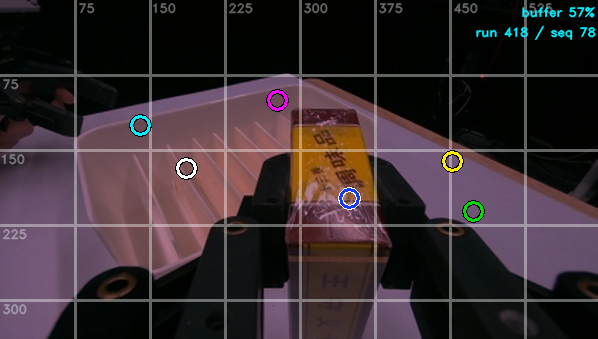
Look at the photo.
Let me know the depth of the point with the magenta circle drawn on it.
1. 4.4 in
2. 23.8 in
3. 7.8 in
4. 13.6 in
4.
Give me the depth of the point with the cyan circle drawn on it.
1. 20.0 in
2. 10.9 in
2.
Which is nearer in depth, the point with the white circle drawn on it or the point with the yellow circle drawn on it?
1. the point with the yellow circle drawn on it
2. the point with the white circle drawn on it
2.
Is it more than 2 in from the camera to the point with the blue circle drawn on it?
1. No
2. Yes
2.
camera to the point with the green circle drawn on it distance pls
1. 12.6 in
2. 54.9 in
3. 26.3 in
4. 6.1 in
1.
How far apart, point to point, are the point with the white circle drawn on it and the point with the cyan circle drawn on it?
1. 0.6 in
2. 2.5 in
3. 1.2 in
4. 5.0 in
2.
